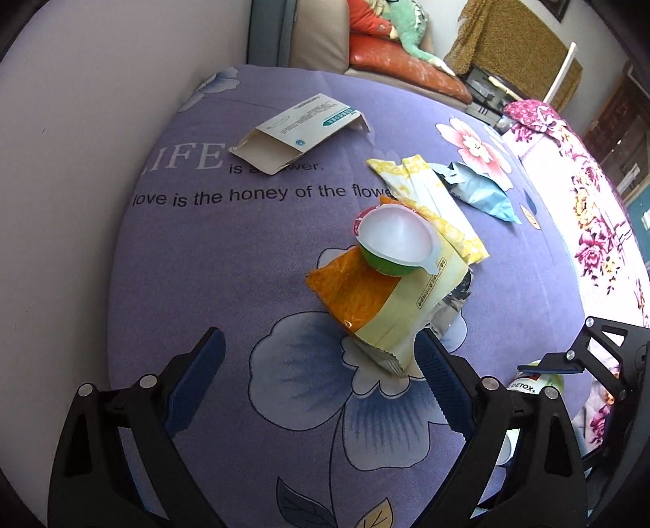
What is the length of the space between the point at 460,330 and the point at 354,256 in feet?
0.38

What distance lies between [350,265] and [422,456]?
0.15 meters

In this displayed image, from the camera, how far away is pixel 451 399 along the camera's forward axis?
0.07 m

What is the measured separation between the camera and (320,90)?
0.983ft

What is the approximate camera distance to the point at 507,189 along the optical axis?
0.961 feet

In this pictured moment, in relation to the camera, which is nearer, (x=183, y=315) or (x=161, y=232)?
(x=183, y=315)

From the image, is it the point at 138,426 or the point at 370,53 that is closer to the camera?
the point at 138,426

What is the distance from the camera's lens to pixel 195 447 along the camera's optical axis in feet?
0.36

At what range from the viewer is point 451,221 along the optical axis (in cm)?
20.4

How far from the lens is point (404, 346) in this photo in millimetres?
140

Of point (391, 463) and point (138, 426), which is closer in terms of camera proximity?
point (138, 426)

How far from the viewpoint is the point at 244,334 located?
148mm

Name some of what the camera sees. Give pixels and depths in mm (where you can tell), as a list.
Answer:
- pouch [386, 305]: 141 mm
- bottle [527, 385]
- cup [395, 245]
- purple counter [227, 264]: 167 mm
- box [296, 132]: 209 mm

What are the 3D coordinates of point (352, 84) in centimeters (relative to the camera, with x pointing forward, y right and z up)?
(33.0, 5.6, 29.6)

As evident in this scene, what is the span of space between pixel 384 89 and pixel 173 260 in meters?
0.42

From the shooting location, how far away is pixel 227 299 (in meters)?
0.16

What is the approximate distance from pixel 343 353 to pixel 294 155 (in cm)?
16.3

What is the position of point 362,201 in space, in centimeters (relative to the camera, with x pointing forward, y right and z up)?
(21.4, 3.9, 5.5)
